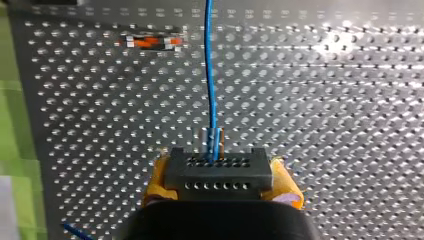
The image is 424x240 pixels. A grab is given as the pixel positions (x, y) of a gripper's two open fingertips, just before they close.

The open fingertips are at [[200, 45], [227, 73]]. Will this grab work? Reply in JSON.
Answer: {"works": true}

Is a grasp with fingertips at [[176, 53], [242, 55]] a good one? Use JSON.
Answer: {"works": false, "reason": "blocked"}

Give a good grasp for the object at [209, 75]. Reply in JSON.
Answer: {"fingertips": [[194, 63], [224, 62]]}

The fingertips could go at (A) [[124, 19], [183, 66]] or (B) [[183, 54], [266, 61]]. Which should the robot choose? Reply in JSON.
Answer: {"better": "A", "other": "finger_hits_object"}

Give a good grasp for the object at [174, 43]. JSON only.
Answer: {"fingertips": [[158, 18], [161, 63]]}

